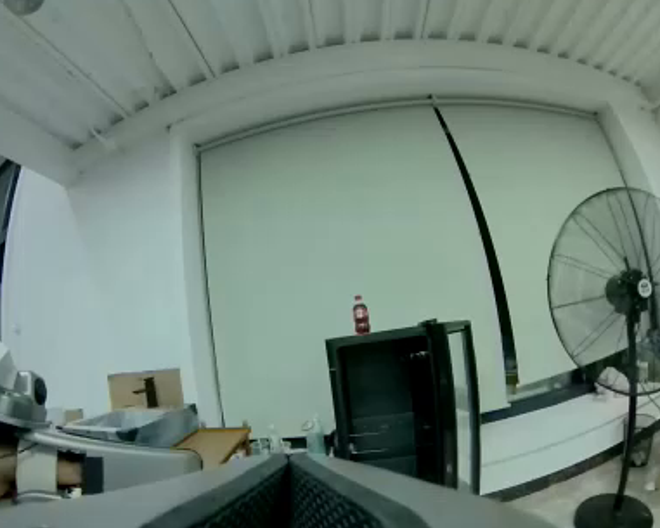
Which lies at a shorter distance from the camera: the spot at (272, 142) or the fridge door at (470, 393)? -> fridge door at (470, 393)
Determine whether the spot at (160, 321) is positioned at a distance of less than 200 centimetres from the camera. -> Yes.
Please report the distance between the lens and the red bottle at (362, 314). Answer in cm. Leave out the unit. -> 105.6
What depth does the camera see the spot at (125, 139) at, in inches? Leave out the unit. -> 67.4
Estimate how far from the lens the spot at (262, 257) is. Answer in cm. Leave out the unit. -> 160.3
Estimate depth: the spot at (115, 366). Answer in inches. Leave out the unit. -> 49.1
